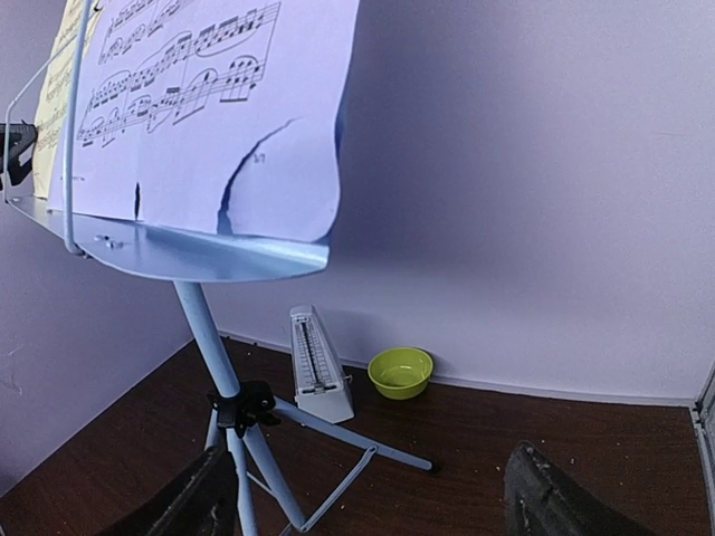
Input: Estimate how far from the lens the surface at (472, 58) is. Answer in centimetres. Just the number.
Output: 45.0
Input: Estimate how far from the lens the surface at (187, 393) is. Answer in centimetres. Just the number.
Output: 71.0
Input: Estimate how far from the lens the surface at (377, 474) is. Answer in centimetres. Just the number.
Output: 49.8
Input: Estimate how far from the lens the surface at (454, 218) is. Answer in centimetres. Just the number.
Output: 55.8
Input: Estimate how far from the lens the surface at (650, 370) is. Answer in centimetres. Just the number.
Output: 49.0
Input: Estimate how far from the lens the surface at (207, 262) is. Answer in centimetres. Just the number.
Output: 8.4
